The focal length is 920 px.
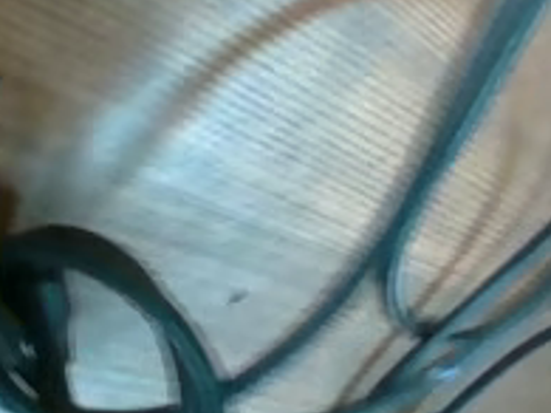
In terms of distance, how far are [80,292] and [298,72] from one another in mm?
76

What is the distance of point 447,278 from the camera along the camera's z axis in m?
0.336

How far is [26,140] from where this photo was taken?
18.8 cm

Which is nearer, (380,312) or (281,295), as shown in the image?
(281,295)

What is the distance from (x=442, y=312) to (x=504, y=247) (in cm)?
3.2

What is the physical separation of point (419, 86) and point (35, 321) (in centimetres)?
13.2

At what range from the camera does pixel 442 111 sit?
28.2 cm

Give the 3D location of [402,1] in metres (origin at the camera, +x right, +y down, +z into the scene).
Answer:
(0.031, -0.052, 0.246)

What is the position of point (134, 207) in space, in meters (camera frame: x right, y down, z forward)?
(-0.034, 0.000, 0.218)

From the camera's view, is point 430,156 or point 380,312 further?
point 380,312

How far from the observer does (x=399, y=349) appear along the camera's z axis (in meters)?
0.342

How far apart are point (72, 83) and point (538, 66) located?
168mm

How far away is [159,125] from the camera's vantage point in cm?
21.1

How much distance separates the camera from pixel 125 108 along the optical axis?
202 millimetres

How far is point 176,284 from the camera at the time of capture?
0.243m

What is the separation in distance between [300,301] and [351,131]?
57 mm

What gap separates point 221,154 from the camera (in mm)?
229

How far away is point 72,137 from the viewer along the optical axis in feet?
0.640

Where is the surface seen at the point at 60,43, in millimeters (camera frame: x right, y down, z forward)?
(-44, -33, 182)

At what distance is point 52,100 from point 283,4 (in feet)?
0.204
